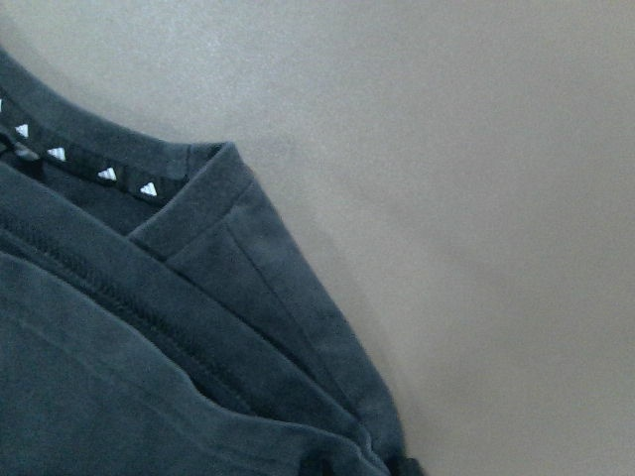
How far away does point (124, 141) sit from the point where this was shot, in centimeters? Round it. approximately 17 cm
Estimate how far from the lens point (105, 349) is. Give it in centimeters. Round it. approximately 16 cm
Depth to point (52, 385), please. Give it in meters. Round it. approximately 0.16 m
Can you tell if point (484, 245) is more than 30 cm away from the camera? no
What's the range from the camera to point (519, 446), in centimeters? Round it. approximately 15 cm
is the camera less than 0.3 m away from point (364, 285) yes
